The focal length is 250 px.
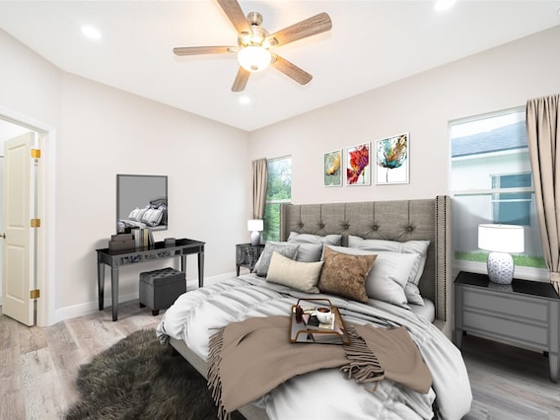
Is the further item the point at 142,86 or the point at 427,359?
the point at 142,86

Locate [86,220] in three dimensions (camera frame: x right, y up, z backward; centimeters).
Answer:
(-237, -13, -301)

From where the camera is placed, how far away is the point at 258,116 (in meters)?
4.00

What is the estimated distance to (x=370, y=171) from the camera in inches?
122

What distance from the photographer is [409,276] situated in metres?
2.14

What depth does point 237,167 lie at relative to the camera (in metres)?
4.60

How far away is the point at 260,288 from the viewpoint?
2.18 meters

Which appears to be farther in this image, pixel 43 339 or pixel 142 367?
pixel 43 339

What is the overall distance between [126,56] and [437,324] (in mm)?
3753

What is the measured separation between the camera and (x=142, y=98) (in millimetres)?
3453

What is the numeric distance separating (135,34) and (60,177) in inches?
72.5

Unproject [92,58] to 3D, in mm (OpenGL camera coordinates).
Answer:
(-1913, 1538, -2511)

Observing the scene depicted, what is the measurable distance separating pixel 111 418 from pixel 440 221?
9.09ft

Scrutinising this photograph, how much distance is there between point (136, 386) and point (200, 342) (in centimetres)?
63

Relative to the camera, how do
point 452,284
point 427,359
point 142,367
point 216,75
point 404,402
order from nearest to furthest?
point 404,402
point 427,359
point 142,367
point 452,284
point 216,75

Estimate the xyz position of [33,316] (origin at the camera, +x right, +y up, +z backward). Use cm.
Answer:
(-266, -115, -264)

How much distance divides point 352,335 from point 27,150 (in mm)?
3662

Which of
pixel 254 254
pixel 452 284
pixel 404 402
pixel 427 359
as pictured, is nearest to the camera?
pixel 404 402

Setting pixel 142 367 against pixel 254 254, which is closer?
pixel 142 367

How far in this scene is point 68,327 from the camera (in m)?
2.62

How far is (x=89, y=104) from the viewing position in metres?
3.01

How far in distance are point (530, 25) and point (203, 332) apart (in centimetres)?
340

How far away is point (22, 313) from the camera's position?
2.67 m
